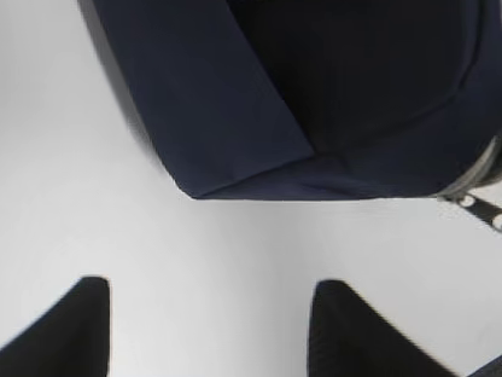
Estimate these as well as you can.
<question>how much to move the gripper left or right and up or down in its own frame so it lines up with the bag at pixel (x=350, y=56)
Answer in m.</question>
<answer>0.044 meters right and 0.042 meters up</answer>
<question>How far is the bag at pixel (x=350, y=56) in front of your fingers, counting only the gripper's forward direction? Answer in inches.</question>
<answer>3.6 inches</answer>
